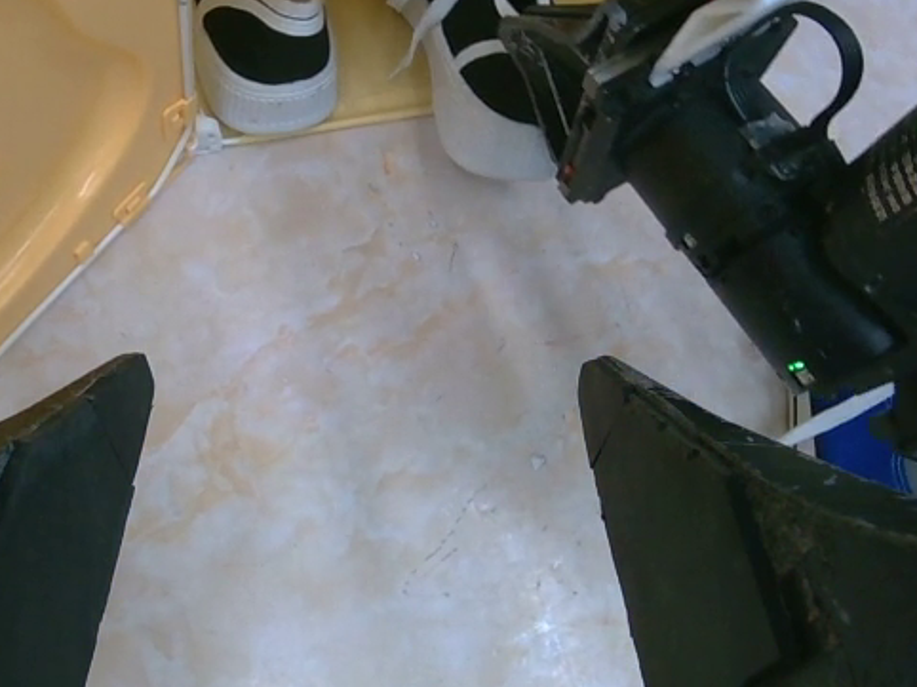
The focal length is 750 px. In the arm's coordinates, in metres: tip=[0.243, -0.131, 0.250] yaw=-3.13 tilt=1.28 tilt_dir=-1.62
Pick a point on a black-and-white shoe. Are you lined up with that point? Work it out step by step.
Black-and-white shoe: at (265, 50)
Going straight down, the gripper lands at: (290, 509)
Gap right in the picture ≈ -0.026 m
Gap up in the picture ≈ 0.214 m
Picture right, in the arm's axes = (cos(yaw), sin(yaw)) = (cos(-3.13), sin(-3.13)) = (-1.000, -0.012)
Picture up, in the arm's axes = (-sin(yaw), cos(yaw)) = (0.012, -1.000)
Move = gap right · picture right + gap up · picture up = -0.026 · (-1.000, -0.012) + 0.214 · (0.012, -1.000) = (0.029, -0.214) m
Target = tip + move = (0.243, -0.131) + (0.029, -0.214) = (0.272, -0.345) m
Length of the move = √(0.029² + (-0.214)²) = 0.216 m
Lined up (within 0.02 m)? 0.216 ≥ 0.02, so no
